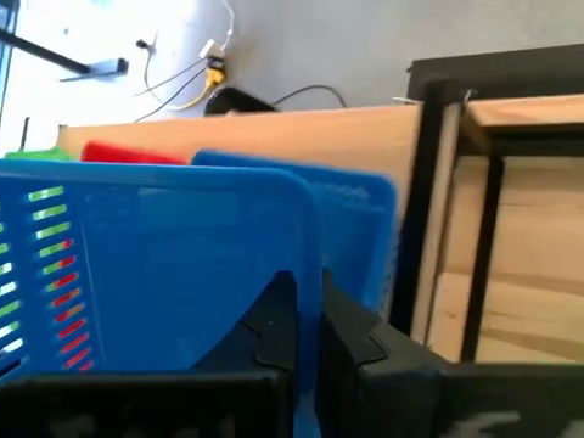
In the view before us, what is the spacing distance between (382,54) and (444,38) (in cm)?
19.2

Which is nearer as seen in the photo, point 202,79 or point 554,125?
point 554,125

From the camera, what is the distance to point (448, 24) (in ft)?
4.025

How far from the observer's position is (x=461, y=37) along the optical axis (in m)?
1.203

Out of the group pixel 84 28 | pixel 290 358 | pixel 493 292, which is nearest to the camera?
pixel 290 358

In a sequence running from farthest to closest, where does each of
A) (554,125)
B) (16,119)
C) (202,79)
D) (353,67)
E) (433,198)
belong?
1. (16,119)
2. (202,79)
3. (353,67)
4. (554,125)
5. (433,198)

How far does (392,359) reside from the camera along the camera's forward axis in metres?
0.062

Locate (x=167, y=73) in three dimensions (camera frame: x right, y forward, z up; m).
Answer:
(-0.629, 1.942, 0.732)

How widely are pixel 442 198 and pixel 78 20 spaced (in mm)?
3117

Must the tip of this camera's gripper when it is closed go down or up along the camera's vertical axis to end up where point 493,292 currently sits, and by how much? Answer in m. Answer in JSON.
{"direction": "down", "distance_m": 0.038}

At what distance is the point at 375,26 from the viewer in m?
1.356

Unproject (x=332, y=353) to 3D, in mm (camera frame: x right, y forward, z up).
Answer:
(7, 73, -25)

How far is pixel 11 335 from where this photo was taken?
5.37 inches

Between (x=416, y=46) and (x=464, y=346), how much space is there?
117.3cm

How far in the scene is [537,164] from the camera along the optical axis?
309 millimetres

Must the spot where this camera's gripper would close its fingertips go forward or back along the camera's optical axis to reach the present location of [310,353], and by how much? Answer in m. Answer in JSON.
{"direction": "back", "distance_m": 0.023}

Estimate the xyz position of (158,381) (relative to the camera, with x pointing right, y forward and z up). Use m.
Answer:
(-0.012, 0.034, -0.014)

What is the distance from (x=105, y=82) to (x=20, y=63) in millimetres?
1300

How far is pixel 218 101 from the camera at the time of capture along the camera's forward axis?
1.466ft

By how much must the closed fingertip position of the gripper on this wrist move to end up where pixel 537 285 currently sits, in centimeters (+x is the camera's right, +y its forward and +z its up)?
(17.6, 19.1, -3.0)

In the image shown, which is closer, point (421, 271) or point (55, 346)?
point (55, 346)

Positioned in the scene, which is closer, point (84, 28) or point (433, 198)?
point (433, 198)

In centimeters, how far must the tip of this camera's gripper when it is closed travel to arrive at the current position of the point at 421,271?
9.2

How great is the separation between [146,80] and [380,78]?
51.37 inches

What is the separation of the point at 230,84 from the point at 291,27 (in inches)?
13.54

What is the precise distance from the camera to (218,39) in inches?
69.76

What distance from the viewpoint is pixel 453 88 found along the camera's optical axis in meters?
0.174
